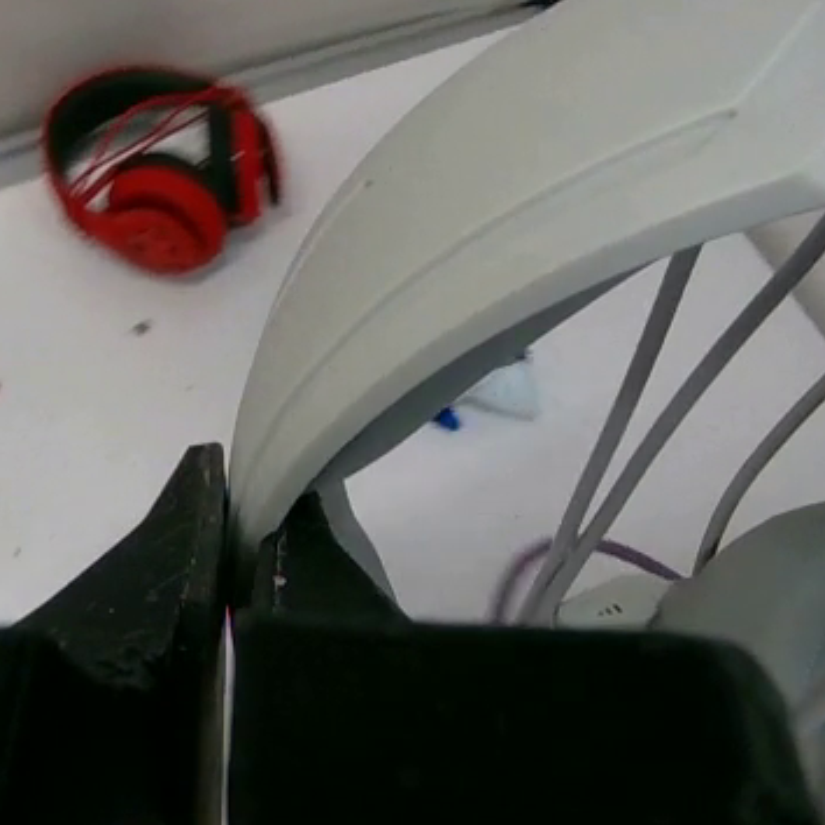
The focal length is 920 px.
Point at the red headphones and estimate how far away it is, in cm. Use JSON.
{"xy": [164, 208], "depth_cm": 60.6}
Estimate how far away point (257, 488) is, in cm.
11.0
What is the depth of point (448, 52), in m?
0.824
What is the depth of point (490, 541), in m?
0.639
